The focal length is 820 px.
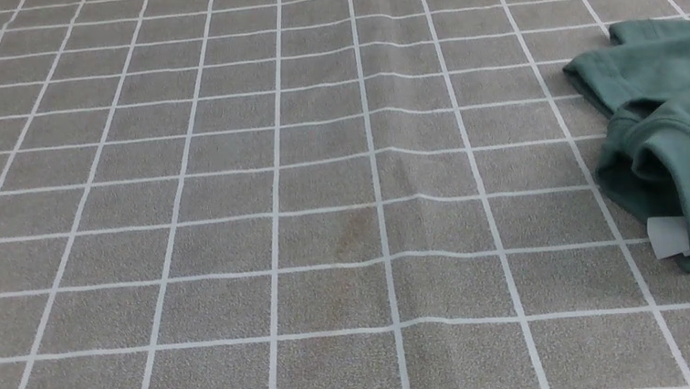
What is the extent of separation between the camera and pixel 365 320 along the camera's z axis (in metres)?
0.322

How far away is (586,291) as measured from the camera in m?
0.327

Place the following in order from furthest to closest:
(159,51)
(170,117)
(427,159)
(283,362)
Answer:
(159,51), (170,117), (427,159), (283,362)

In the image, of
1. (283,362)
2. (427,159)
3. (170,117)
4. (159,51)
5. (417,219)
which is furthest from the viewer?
(159,51)

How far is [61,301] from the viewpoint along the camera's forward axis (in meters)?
0.343

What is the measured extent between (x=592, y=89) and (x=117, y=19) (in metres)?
0.325

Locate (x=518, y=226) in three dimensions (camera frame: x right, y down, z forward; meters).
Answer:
(0.075, 0.014, 0.363)

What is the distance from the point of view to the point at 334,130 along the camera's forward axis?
17.30 inches

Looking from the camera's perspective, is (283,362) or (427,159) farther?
(427,159)

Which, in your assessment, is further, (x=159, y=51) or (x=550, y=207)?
(x=159, y=51)

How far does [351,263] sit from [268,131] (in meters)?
0.120

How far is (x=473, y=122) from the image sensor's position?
436mm

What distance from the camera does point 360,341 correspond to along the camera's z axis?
0.313 metres

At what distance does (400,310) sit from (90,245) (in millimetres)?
150

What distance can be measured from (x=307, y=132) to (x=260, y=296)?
127mm

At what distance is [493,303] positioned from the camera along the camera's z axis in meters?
0.326

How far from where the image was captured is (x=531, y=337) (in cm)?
30.9

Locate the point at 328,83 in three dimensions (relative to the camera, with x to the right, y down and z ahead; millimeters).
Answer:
(-10, -64, 481)

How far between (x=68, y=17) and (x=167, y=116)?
17.6 cm

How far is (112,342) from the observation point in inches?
12.67

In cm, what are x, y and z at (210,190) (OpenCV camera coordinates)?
(-6.6, -0.2, 40.3)

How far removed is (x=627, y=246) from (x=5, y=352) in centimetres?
25.8

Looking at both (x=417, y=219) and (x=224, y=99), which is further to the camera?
(x=224, y=99)
